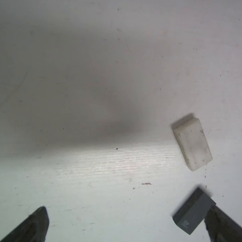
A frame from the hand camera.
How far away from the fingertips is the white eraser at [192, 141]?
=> About 8.9 centimetres straight-line.
